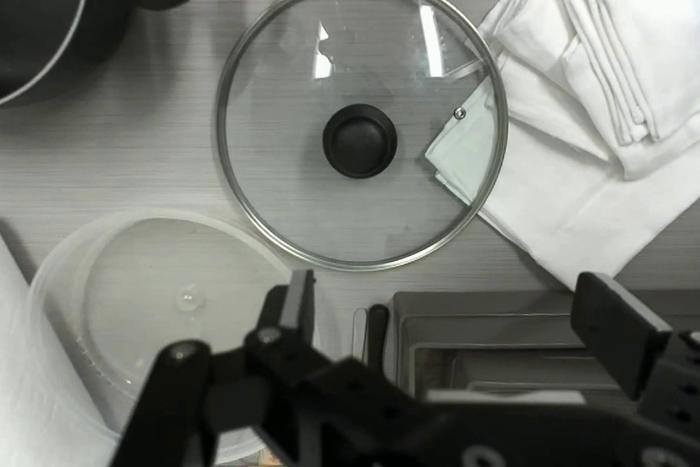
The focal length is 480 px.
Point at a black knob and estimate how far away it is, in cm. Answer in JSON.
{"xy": [360, 141], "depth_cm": 36.7}
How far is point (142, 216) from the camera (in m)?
0.437
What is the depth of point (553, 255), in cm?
44.2
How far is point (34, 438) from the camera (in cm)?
42.4
